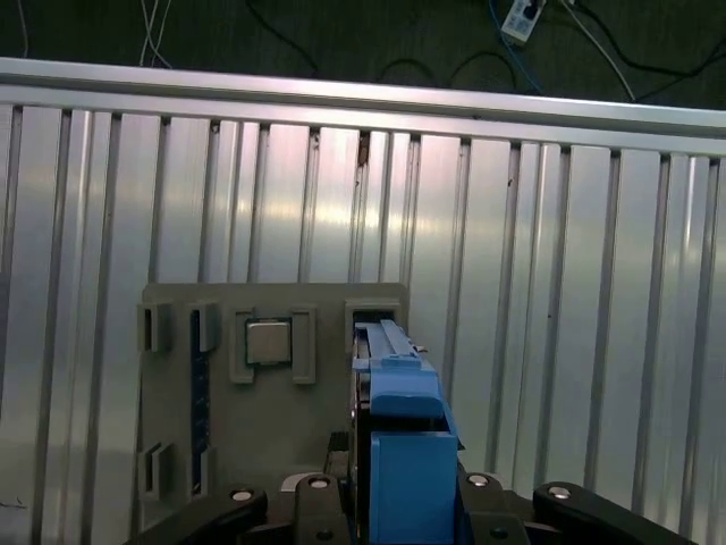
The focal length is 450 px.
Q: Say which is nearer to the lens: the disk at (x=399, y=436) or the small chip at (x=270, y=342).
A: The disk
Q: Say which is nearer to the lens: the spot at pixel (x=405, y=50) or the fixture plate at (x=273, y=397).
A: The fixture plate at (x=273, y=397)
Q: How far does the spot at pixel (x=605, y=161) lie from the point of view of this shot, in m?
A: ~0.355 m
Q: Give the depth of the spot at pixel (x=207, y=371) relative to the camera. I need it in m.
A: ~0.346 m
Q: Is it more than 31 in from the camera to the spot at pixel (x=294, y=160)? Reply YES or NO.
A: NO
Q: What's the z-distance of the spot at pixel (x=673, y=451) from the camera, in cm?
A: ~35.5 cm
